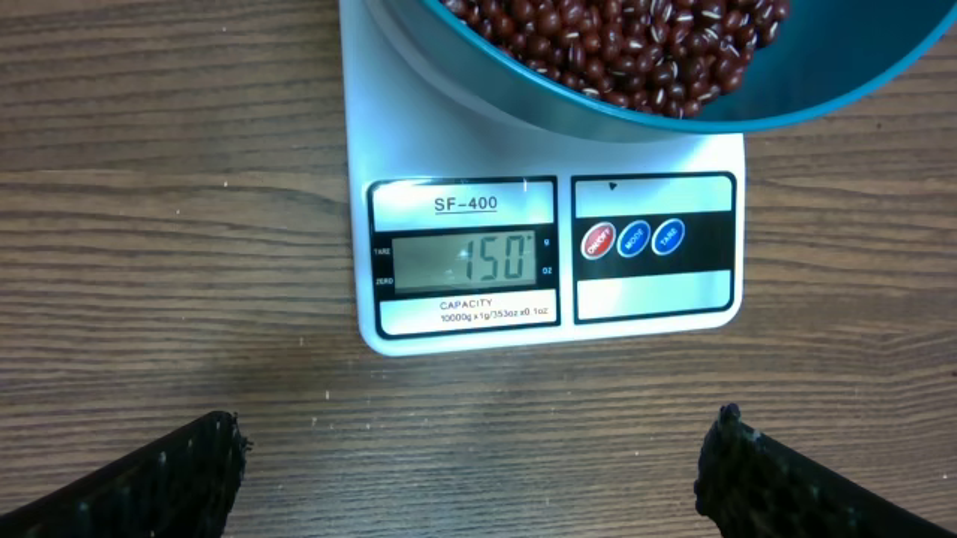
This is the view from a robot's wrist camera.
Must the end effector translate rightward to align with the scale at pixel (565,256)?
Yes.
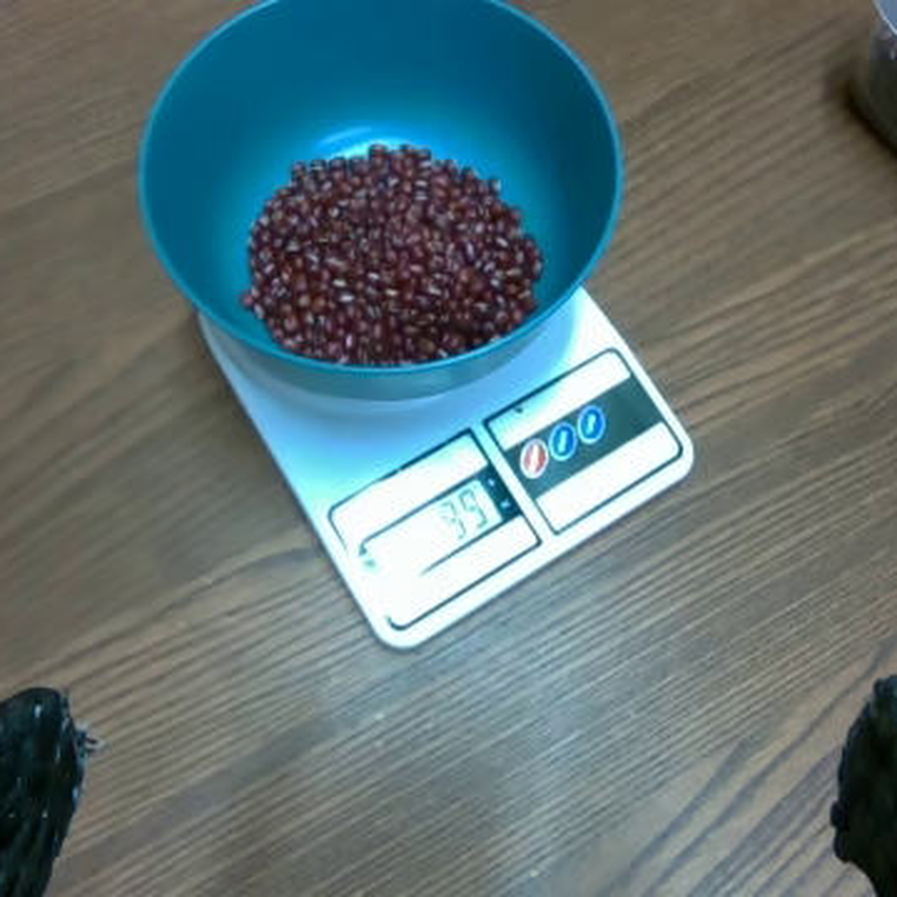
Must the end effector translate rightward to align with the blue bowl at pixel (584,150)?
Yes.
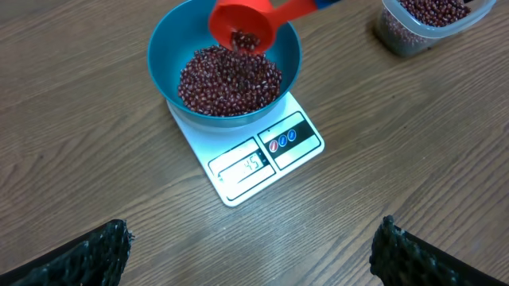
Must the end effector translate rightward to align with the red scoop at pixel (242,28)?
No.
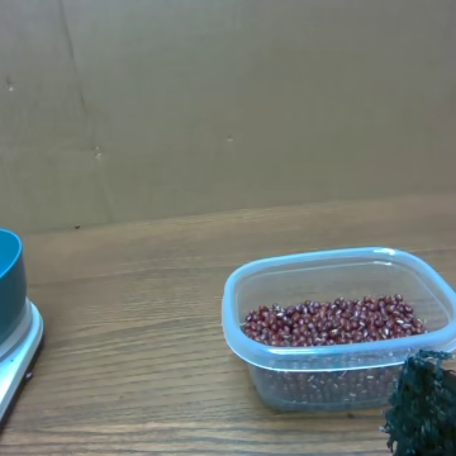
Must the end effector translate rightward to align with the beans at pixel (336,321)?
Yes.
